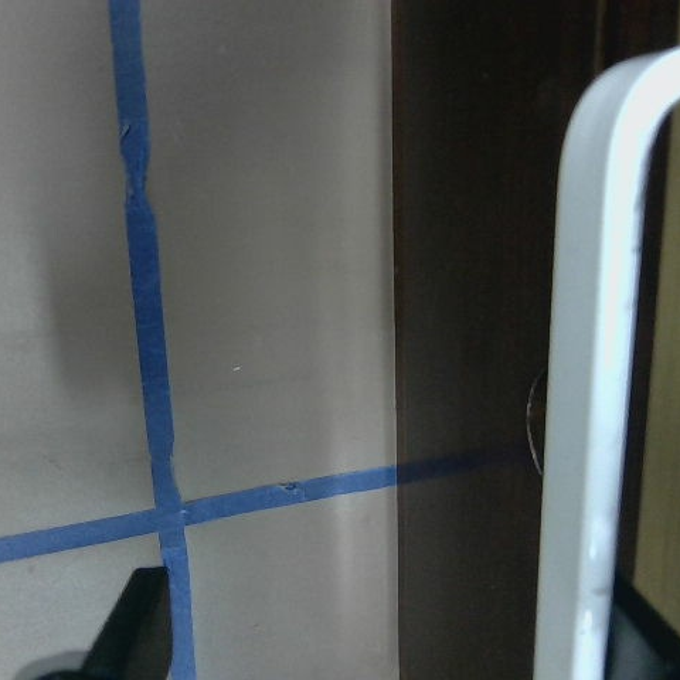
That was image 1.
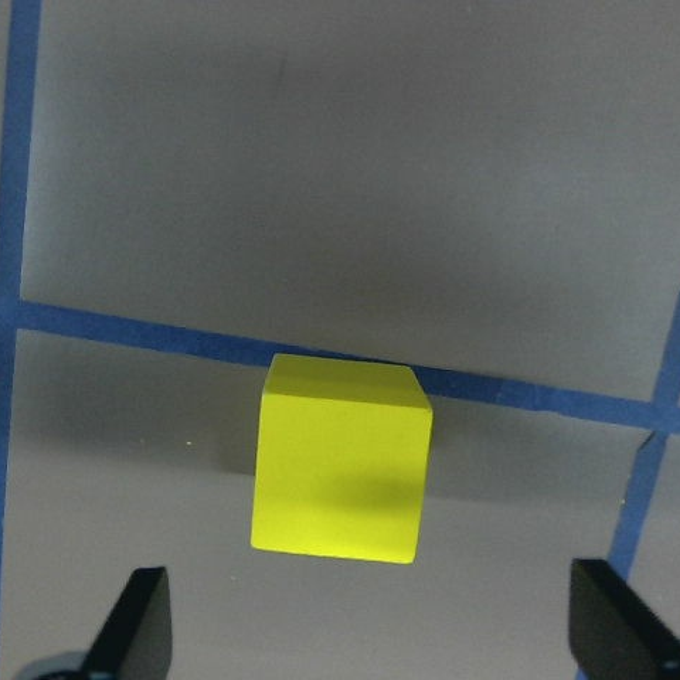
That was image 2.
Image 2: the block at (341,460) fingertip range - 0.03 meters.
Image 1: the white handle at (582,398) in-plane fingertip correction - 0.04 meters right, 0.05 meters up.
